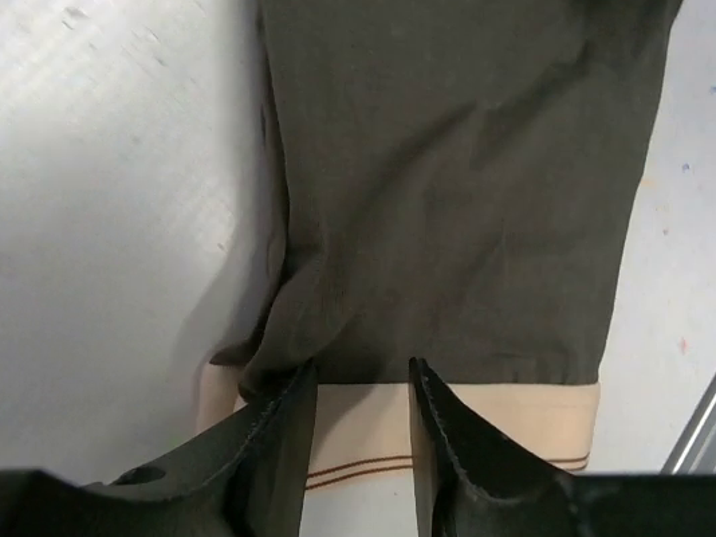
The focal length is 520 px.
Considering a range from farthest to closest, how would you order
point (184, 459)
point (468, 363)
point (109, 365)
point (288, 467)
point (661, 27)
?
point (661, 27)
point (468, 363)
point (109, 365)
point (288, 467)
point (184, 459)

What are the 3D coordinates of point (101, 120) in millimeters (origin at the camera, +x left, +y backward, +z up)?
(57, -120, 33)

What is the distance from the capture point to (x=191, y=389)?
0.141m

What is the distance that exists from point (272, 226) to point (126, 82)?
0.156ft

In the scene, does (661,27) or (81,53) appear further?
(661,27)

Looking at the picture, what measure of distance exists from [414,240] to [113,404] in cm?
9.3

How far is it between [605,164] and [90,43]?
0.176 metres

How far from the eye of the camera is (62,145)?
117mm

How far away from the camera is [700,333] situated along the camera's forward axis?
274 millimetres

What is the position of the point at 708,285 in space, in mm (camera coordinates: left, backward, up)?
(-190, -270, -9)

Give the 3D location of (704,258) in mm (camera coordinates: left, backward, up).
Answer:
(-183, -262, 5)

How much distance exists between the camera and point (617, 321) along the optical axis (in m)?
0.232

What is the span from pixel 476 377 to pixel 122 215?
12.5cm

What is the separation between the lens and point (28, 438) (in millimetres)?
124

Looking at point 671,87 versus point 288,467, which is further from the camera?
point 671,87

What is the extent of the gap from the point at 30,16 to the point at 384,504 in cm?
16.9

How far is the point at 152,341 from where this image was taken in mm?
133

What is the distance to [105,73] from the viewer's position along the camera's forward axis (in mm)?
119

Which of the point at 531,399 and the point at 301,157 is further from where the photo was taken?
the point at 531,399

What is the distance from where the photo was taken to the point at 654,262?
239 mm

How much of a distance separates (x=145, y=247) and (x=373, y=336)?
0.227 feet

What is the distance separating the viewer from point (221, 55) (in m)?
0.130

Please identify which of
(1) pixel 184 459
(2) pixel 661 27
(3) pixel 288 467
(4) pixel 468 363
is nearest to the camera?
(1) pixel 184 459
